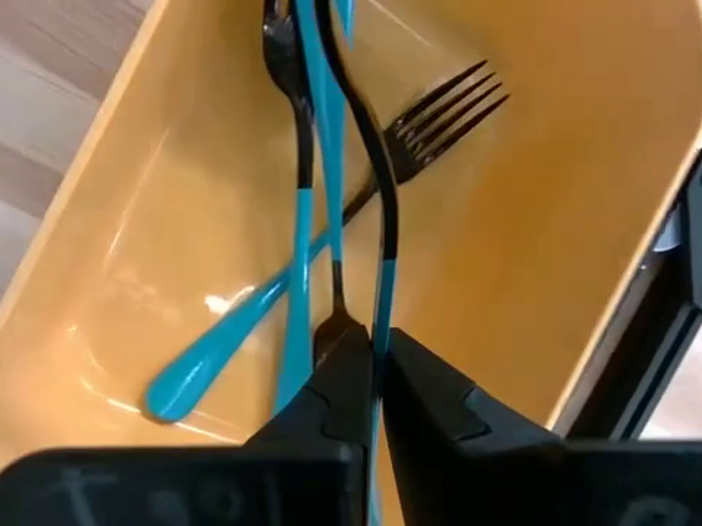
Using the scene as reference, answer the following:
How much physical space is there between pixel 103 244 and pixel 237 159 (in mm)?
55

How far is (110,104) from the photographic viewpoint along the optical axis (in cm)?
11.0

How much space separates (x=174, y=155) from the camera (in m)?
0.16

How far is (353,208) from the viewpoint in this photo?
0.18 m

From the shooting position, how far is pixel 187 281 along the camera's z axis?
0.563 feet

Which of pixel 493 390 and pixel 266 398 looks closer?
pixel 493 390

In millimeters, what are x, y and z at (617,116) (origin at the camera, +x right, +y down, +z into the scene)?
(83, -46, 151)

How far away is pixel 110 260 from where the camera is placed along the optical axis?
0.529 ft

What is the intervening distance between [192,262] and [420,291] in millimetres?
90

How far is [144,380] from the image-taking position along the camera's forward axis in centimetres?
17.2

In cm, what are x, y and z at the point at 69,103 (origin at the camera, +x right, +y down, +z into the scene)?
(-9.3, -5.3, 15.2)

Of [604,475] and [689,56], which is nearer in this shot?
[604,475]

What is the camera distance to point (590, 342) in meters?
0.14

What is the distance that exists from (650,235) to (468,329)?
0.06 meters

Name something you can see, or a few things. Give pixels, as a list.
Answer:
- teal-handled fork (380, 250)

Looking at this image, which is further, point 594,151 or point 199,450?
point 594,151

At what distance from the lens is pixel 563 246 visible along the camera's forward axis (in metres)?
0.15
